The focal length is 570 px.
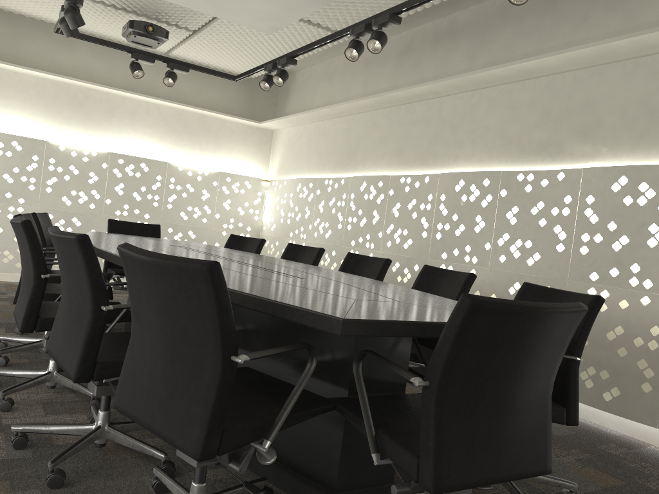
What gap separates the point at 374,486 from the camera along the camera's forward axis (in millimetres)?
1783

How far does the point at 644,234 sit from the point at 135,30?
13.0 ft

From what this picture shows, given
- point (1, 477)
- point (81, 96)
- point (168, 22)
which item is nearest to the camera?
point (1, 477)

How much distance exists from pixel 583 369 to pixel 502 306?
224 centimetres

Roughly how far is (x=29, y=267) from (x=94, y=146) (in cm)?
397

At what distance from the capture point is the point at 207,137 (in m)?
6.51

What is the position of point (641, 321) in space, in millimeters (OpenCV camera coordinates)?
(1593, 380, 2916)

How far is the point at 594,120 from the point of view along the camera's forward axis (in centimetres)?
331

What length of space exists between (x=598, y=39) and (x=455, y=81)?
95 cm

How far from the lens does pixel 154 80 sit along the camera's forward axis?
615 cm

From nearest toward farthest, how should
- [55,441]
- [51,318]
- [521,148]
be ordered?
[55,441], [51,318], [521,148]

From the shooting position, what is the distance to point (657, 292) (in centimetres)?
286

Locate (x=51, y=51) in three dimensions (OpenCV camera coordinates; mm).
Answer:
(-2733, -1922, 5616)

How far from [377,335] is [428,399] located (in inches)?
7.5

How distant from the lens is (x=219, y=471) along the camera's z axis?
6.36 ft

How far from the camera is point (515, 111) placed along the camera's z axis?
381cm

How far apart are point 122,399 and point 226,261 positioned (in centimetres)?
128

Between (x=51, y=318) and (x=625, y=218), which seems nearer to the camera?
(x=51, y=318)

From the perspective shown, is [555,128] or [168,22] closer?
[555,128]

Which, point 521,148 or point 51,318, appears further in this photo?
point 521,148

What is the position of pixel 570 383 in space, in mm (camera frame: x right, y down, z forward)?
(802, 453, 1899)

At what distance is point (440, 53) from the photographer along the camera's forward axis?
4.50 metres

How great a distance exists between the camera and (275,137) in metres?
6.89
